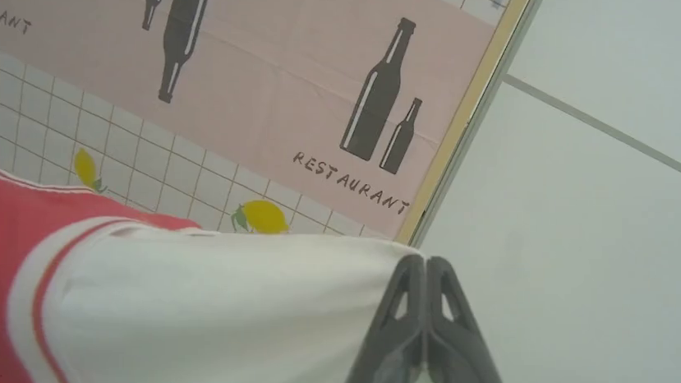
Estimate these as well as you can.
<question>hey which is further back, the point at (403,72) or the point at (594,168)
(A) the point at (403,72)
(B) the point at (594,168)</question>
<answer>(B)</answer>
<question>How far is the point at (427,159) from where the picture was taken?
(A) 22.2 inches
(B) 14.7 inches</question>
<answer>(A)</answer>
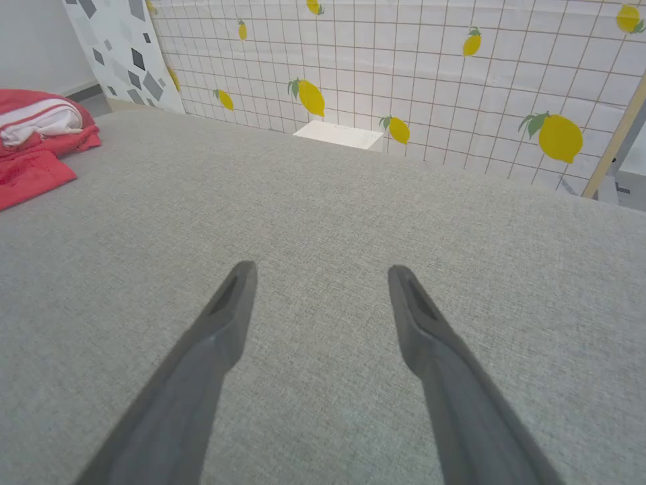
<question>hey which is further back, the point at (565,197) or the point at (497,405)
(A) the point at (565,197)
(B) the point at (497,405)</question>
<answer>(A)</answer>
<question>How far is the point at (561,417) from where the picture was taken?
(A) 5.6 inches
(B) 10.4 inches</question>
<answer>(A)</answer>
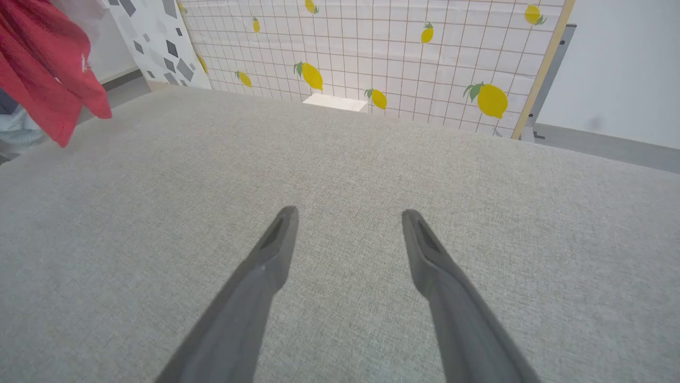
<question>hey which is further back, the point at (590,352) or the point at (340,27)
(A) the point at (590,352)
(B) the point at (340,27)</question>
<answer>(B)</answer>
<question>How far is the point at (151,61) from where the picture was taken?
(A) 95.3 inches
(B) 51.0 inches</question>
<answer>(B)</answer>
